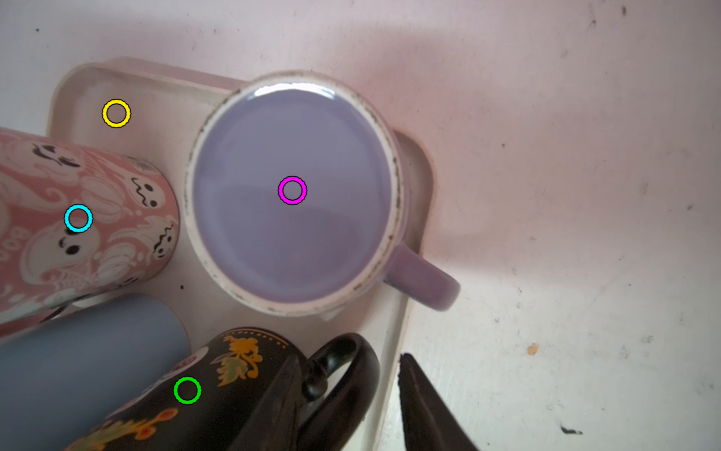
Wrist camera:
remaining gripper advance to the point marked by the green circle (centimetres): 0.7
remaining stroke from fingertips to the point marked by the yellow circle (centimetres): 13.7
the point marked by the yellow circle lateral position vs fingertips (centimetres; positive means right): -16.3
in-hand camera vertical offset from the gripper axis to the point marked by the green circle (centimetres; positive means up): -2.3
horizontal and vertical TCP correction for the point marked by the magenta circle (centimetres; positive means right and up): -1.6, 5.9
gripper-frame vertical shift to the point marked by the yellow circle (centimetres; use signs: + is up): 7.3
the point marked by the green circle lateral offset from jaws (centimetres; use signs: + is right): -6.8
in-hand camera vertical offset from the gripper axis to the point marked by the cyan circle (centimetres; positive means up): 3.6
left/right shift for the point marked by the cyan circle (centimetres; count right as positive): -12.6
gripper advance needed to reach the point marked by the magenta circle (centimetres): 1.8
